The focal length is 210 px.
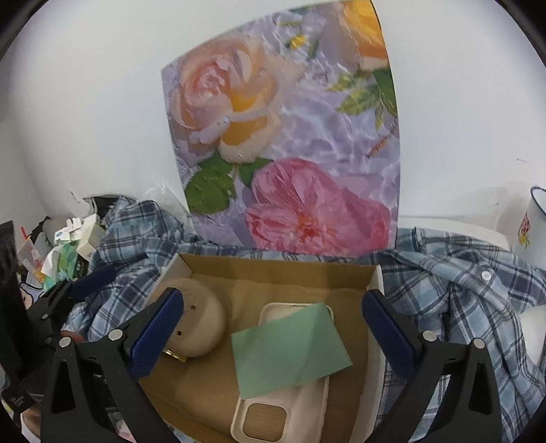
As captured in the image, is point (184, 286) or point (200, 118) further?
point (200, 118)

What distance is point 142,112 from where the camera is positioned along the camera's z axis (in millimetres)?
300

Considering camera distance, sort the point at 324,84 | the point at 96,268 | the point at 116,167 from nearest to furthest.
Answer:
the point at 324,84 → the point at 96,268 → the point at 116,167

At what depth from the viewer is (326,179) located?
0.700 feet

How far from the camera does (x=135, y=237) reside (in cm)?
32.9

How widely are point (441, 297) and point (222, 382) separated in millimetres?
224

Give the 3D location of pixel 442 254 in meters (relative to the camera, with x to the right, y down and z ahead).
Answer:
(0.187, 0.034, 0.179)

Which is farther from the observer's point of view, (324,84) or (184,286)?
(184,286)

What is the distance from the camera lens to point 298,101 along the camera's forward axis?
18.9cm

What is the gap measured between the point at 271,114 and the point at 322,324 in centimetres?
21.1

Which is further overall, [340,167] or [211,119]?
[211,119]

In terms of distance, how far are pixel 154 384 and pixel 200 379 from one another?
0.205ft

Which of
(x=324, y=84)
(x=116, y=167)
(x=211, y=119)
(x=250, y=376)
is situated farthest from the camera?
(x=116, y=167)

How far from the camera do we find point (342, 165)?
7.88 inches

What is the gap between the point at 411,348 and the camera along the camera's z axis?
5.9 centimetres

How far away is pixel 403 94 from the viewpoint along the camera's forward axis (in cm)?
17.9

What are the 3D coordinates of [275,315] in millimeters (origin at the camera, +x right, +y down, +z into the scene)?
(2, 93, 198)

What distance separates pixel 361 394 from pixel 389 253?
5.81 inches

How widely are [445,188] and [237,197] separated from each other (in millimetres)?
292

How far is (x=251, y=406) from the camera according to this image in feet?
0.43

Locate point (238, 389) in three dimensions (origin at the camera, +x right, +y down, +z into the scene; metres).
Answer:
(-0.031, 0.152, 0.146)

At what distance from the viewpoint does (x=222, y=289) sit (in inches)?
9.45

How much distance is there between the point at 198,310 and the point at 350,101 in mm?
249
